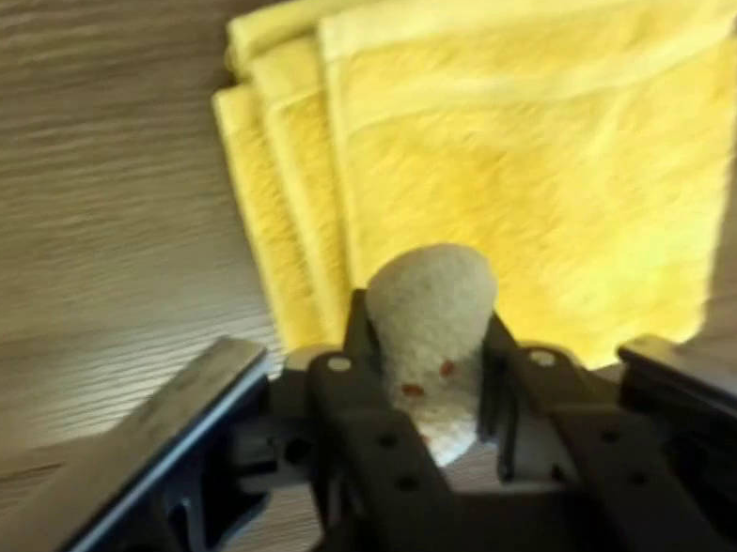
If you stretched a string from the spot at (682, 265) straight to the spot at (206, 55), how long would it be? (in cm) Number only.
Answer: 21.5
At what distance from the camera does the spot at (369, 435) appear? (in cm) Number only.
Answer: 10.1
For this photo, is the spot at (206, 55) or the spot at (682, 265) closer to the camera?
Answer: spot at (206, 55)
What margin of depth does the spot at (512, 299) have over the spot at (438, 18)? (in cm) Number only.
Answer: 6.5
Find the depth of the spot at (563, 135). (in cm) Number only.
Answer: 26.4
Say the depth of the spot at (382, 192). (in cm) Number only.
Answer: 25.4
How distant is the spot at (382, 192) from the spot at (512, 299)? (in cm) Number only.
Answer: 7.9
